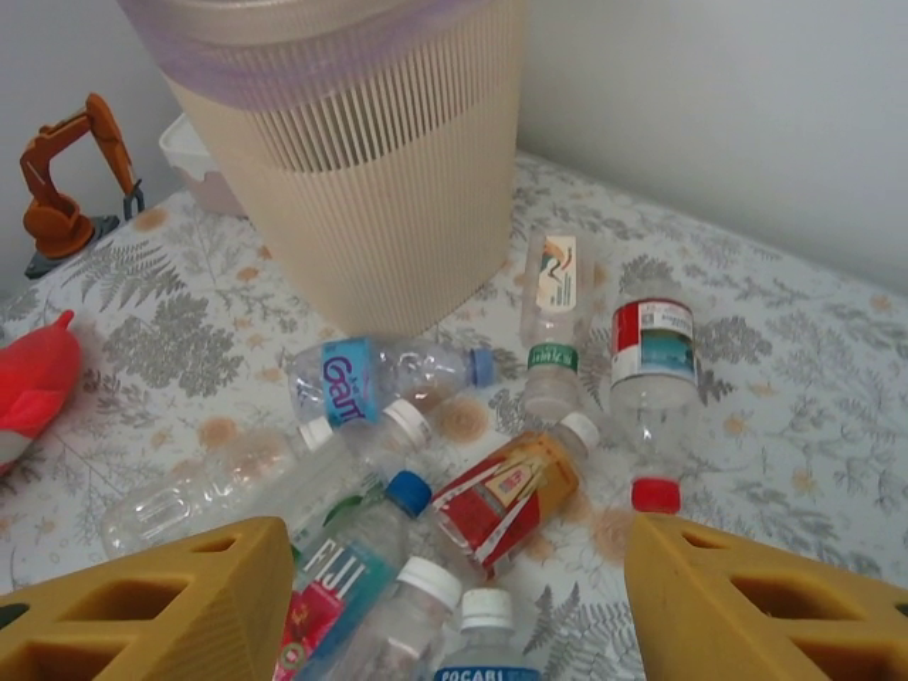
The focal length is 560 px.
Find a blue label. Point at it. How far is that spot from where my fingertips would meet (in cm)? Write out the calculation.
Where the fingertips would meet: pixel (458, 543), depth ≈ 9.4 cm
Blue label: pixel (348, 383), depth ≈ 43.0 cm
Ahead = object depth − fingertip depth = 43.0 − 9.4 = 33.6 cm
Right of the fingertips ≈ -8.3 cm
Down from the fingertips ≈ 0.0 cm
Distance = √(ahead² + right² + down²) = √(33.6² + (-8.3)² + 0.0²) = 34.6 cm
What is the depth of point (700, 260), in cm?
54.0
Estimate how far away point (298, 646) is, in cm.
31.3
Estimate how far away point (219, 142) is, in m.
0.348
